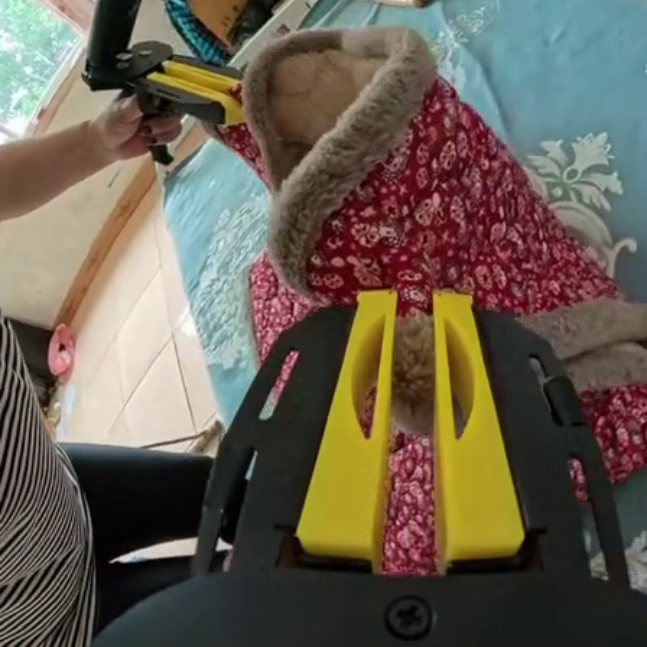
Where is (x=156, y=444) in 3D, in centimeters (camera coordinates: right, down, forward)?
(-83.3, 58.5, 190.3)

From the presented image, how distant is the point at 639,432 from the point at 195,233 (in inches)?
36.28

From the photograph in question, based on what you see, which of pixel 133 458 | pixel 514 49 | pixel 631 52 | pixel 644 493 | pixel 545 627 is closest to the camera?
pixel 545 627

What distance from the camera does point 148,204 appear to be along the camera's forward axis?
305.8 centimetres

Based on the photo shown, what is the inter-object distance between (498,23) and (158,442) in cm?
209.5

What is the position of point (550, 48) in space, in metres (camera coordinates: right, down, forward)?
(0.309, -0.396, 0.436)

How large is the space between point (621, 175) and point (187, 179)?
105.1 cm

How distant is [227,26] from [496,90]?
7.195 ft

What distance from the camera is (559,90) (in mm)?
413

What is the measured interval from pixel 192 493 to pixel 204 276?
421mm

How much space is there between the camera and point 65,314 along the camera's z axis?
11.481 ft

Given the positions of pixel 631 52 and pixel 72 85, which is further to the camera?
pixel 72 85

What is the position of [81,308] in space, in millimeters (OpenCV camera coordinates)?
(-2252, -117, 3473)

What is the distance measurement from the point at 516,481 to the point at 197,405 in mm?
1837

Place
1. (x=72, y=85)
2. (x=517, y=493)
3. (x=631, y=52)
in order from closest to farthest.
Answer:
(x=517, y=493), (x=631, y=52), (x=72, y=85)

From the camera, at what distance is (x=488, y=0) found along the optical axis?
544mm

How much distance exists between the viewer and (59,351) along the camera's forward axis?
3207 millimetres

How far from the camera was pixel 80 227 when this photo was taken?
3120 mm

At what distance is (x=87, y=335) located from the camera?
3144 mm

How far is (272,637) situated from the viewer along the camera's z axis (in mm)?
45

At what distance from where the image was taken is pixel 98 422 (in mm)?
2539

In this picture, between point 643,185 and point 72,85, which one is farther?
point 72,85

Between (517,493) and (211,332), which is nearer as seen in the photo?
(517,493)
